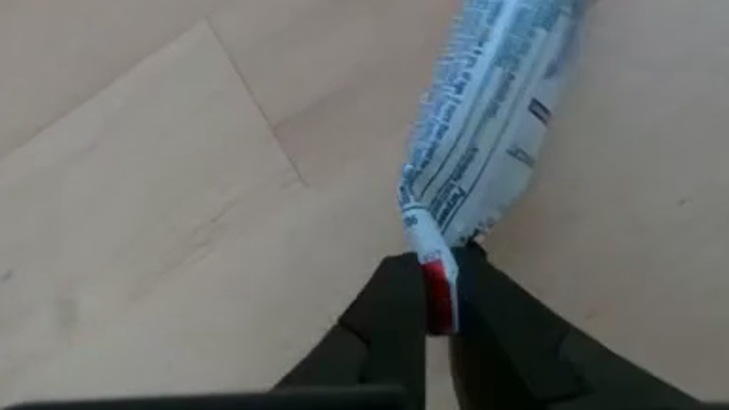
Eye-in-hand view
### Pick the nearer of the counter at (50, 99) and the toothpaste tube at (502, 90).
The toothpaste tube

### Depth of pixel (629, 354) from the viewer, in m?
~0.120 m

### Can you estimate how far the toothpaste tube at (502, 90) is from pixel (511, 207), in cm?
~3.0 cm

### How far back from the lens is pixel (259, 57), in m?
~0.136 m

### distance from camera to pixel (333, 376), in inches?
~2.5 in

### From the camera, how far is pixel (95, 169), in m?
~0.142 m

